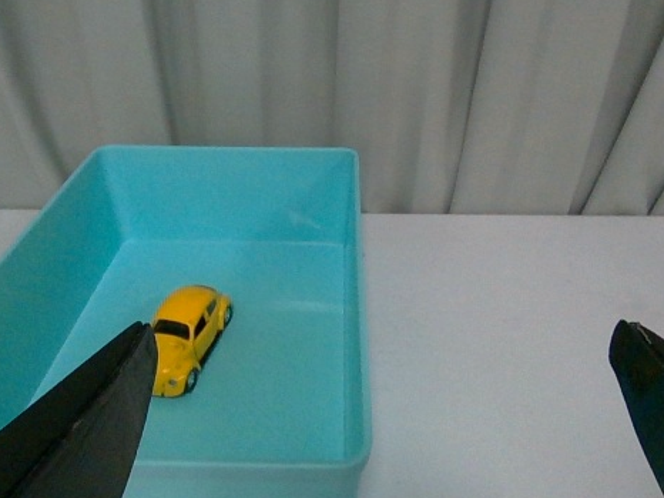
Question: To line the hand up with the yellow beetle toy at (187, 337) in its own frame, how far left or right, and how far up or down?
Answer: Left by 10.5 centimetres, then down by 21.0 centimetres

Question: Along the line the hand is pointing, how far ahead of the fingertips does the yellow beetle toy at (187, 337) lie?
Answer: Approx. 22.3 centimetres

